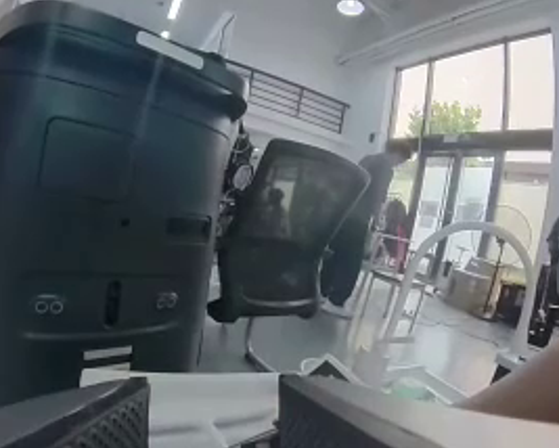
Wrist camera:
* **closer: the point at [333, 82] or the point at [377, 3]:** the point at [377, 3]
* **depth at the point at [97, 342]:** 49 cm
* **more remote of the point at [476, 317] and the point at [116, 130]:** the point at [476, 317]
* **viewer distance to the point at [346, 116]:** 712 cm
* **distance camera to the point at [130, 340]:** 55 cm
